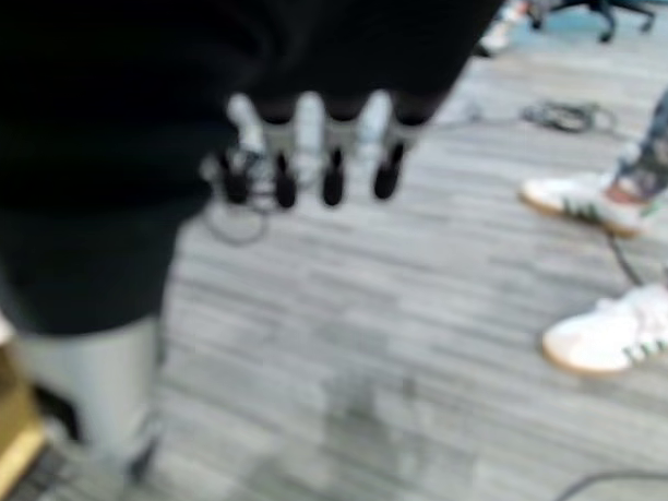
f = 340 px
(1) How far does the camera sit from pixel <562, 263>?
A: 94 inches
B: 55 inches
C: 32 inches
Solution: C
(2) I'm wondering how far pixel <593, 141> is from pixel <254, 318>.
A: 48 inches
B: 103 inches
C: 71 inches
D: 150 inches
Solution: A
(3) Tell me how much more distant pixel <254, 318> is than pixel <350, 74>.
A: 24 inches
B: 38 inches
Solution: A
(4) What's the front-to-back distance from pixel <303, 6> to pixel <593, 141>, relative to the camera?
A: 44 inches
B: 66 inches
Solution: A
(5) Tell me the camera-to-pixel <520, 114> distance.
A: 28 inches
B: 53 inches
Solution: B
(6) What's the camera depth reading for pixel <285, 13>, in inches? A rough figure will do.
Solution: 3 inches
